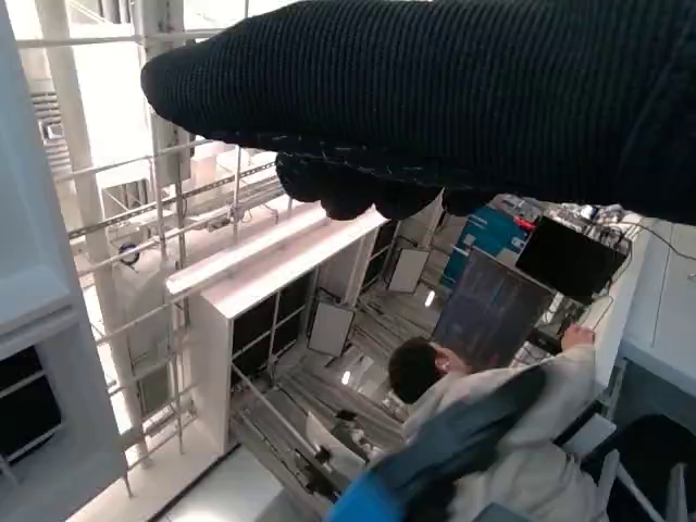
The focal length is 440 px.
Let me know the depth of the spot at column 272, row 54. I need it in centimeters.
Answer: Roughly 6.9 cm.
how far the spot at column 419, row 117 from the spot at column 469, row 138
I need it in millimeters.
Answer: Roughly 8 mm.
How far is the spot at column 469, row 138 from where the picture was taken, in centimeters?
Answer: Roughly 6.1 cm.
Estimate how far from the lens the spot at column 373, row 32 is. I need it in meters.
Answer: Roughly 0.062 m.
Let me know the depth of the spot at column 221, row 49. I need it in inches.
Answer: Roughly 2.9 in.
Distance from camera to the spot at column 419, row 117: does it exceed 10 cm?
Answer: No.
